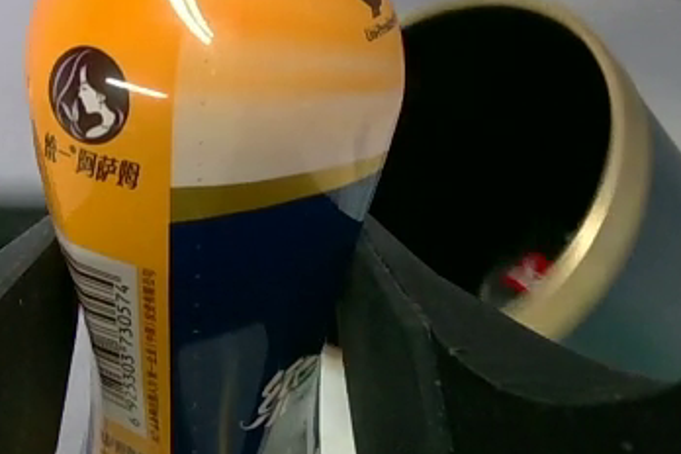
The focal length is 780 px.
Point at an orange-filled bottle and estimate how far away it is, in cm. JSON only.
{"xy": [214, 61], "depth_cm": 9.5}
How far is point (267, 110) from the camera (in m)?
0.097
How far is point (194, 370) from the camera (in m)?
0.114
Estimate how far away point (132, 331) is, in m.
0.113
